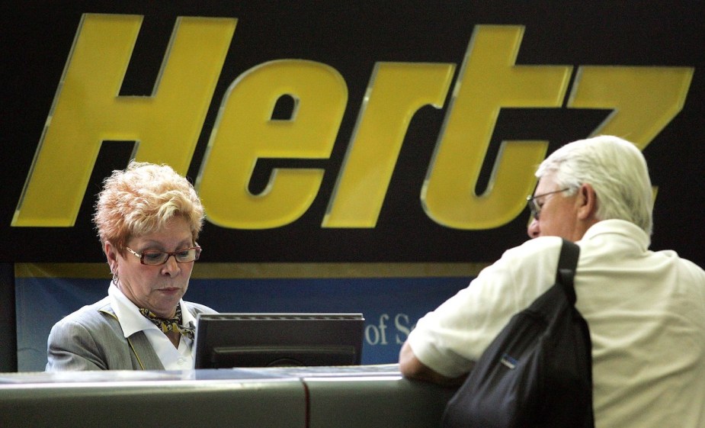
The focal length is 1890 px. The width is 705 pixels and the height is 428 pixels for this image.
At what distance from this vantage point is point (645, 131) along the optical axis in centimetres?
1068

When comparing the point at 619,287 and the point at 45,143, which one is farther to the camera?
the point at 45,143

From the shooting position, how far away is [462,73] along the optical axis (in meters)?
10.2

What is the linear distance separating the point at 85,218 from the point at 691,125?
3.56 meters

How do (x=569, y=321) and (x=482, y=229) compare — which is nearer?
(x=569, y=321)

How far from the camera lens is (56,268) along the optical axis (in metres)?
9.40

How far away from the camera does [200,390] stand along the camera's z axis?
3420 millimetres

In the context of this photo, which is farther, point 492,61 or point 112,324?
point 492,61

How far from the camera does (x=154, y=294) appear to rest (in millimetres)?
6121

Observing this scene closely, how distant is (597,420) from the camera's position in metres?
3.76

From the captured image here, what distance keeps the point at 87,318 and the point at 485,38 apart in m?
4.72

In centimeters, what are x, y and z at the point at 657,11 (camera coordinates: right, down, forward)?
(168, -112, 1044)

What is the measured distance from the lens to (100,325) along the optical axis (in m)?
5.82

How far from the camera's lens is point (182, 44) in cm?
940

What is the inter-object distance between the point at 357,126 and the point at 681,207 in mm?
2028

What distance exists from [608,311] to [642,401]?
20 cm

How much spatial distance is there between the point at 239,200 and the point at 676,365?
6.09m

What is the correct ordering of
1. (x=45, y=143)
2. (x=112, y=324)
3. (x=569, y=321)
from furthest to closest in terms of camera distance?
1. (x=45, y=143)
2. (x=112, y=324)
3. (x=569, y=321)

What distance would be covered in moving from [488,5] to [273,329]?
5701 mm

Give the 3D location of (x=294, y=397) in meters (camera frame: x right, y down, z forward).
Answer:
(-0.11, 0.34, 3.54)

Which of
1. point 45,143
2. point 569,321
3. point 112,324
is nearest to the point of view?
point 569,321

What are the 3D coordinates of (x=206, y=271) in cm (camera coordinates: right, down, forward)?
(-76, 30, 984)

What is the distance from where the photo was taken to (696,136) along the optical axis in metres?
10.7
